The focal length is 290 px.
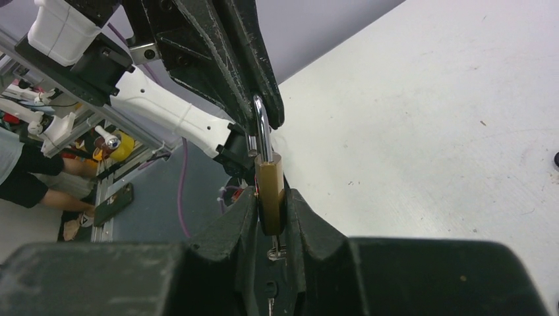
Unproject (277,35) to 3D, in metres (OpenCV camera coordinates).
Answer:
(-0.001, -0.308, 0.717)

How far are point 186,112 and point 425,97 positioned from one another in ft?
1.454

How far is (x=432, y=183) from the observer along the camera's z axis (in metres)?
0.460

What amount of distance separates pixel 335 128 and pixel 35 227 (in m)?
2.531

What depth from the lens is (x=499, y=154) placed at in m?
0.435

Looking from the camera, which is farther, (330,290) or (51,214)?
(51,214)

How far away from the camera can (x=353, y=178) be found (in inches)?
20.89

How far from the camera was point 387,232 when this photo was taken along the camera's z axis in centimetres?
45.5

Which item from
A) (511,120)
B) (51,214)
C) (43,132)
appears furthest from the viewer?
(51,214)

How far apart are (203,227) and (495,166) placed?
558mm

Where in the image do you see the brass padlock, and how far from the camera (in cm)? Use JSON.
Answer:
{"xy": [268, 179], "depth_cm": 12.5}

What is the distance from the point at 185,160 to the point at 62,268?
2.518 ft

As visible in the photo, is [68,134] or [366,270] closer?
[366,270]

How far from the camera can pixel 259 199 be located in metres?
0.125

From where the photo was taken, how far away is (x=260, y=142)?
0.125m

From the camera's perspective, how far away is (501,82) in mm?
488

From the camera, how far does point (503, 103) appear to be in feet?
1.539

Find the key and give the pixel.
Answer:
(275,249)

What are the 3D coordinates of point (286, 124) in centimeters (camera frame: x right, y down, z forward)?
(2.1, -8.0, 68.3)
